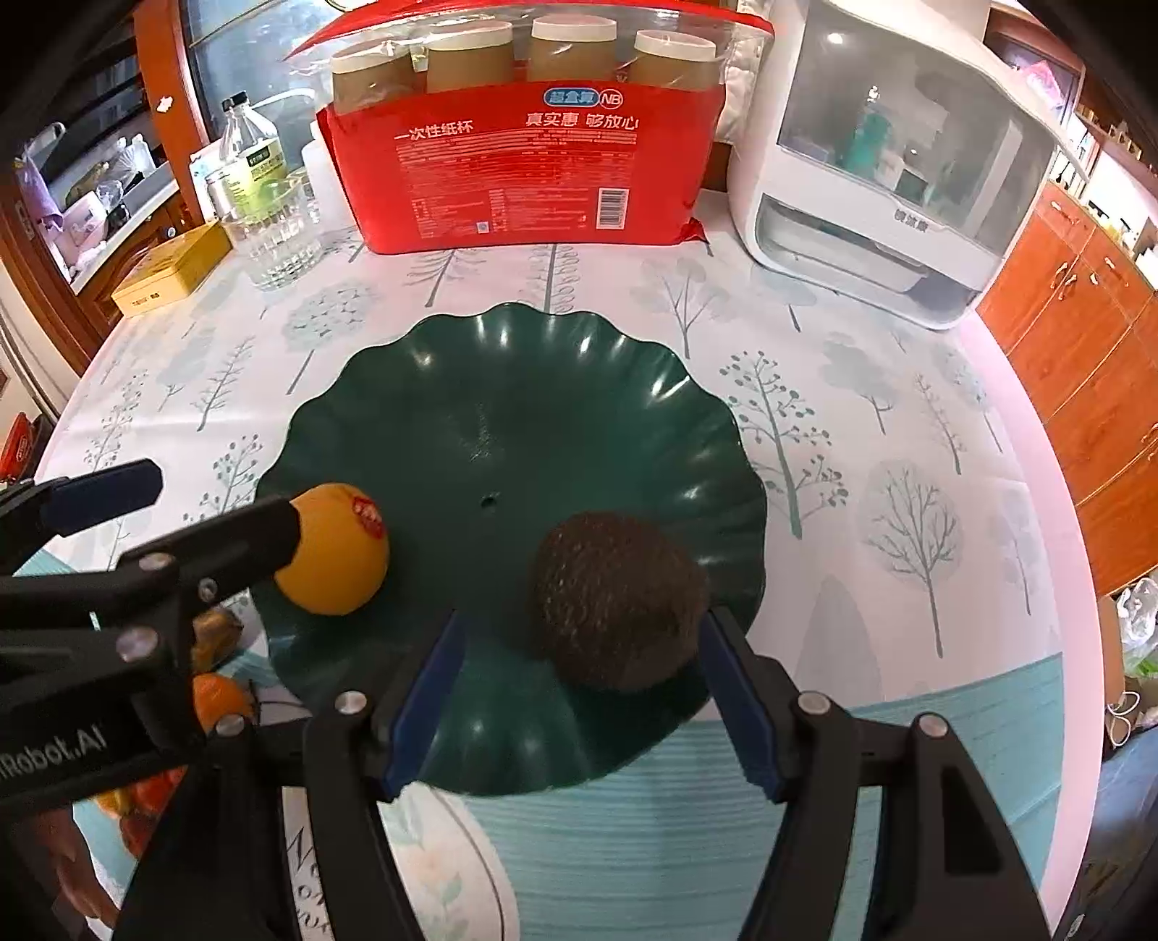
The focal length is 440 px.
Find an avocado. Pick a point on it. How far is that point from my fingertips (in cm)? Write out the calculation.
Where the fingertips would meet: at (584, 619), depth ≈ 12.9 cm
Avocado: at (616, 601), depth ≈ 13.2 cm
Ahead = object depth − fingertip depth = 13.2 − 12.9 = 0.3 cm
Right of the fingertips ≈ 1.0 cm
Down from the fingertips ≈ -0.5 cm
Total distance = √(ahead² + right² + down²) = √(0.3² + 1.0² + (-0.5)²) = 1.2 cm
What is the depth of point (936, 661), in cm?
17.4
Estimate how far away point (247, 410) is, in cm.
23.4
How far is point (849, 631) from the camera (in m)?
0.18
